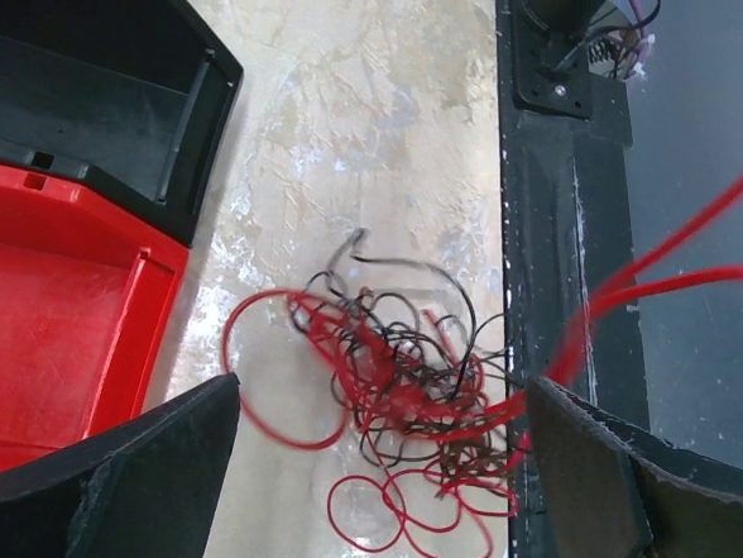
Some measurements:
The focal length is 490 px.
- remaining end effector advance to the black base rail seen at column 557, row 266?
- It's 18.5 cm.
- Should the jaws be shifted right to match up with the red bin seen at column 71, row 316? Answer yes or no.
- no
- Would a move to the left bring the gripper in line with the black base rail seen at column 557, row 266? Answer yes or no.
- no
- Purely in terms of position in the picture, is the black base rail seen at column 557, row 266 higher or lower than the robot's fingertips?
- The black base rail seen at column 557, row 266 is higher in the picture.
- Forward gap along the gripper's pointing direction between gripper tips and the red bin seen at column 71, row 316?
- The red bin seen at column 71, row 316 is 9.0 cm ahead.
